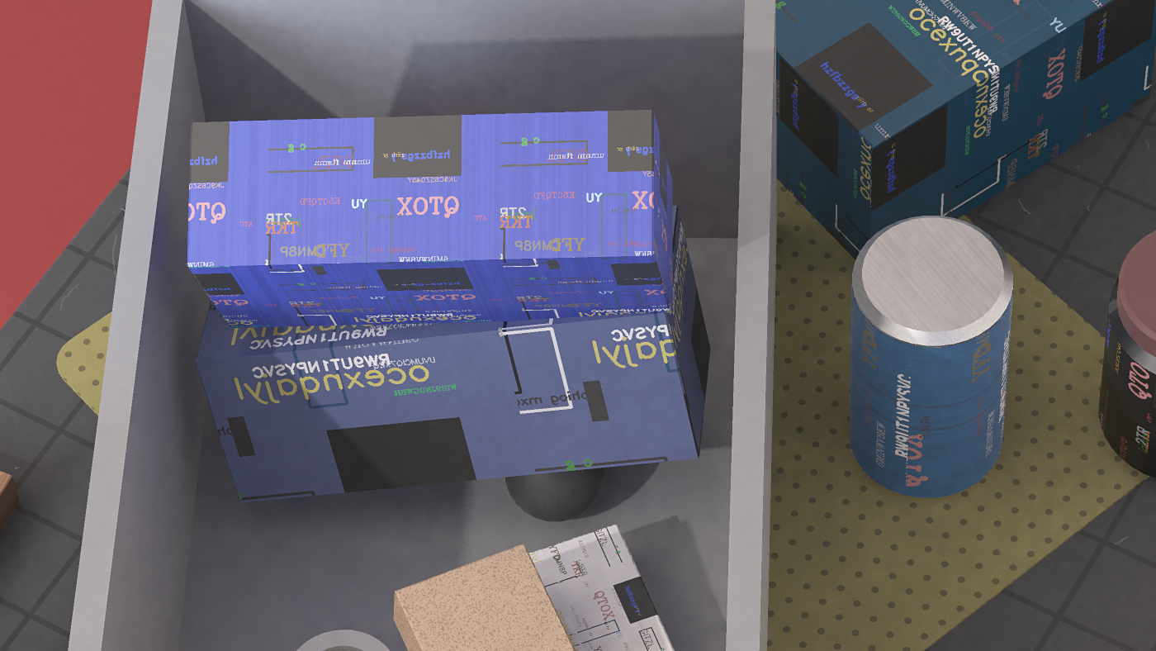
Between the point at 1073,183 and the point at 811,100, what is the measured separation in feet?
0.480

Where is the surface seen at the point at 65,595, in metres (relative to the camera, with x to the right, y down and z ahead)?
(-0.218, 0.115, 1.860)

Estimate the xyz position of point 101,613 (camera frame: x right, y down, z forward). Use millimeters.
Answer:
(-180, 109, 1652)

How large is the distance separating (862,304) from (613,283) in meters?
0.118

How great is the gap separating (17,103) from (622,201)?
120.4cm

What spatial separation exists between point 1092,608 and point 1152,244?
15.6 cm

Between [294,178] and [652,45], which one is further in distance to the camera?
[652,45]

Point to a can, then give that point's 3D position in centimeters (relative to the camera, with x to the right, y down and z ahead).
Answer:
[929, 355], at (14.3, 1.2, 177.7)

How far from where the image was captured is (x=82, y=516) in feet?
6.178

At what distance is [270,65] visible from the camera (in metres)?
1.863

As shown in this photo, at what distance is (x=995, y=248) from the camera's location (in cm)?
179.3

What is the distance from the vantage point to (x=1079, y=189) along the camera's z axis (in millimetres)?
1963

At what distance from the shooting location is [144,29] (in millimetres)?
2860

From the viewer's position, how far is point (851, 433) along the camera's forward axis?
1869 mm

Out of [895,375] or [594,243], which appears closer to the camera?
[594,243]

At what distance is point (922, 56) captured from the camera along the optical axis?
1889mm

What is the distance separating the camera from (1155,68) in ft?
6.564
